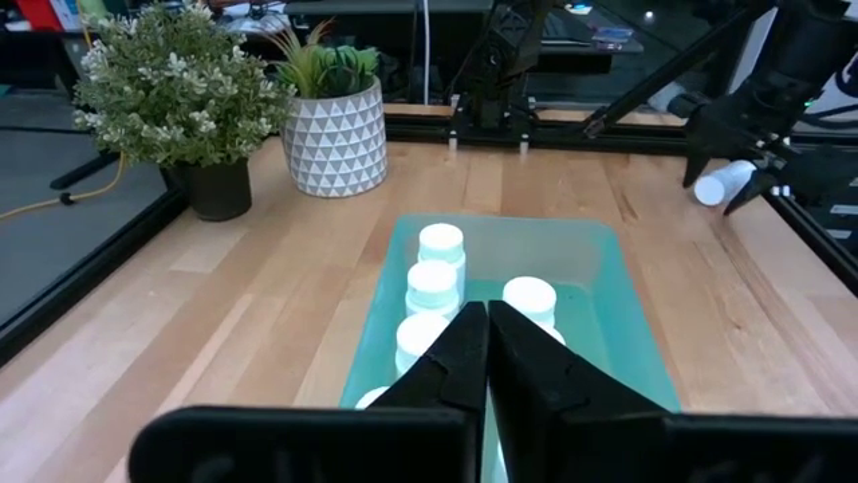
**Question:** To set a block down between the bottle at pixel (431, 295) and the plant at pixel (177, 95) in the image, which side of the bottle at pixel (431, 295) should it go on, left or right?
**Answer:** left

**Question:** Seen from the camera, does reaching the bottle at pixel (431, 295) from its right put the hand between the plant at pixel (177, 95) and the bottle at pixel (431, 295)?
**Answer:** no

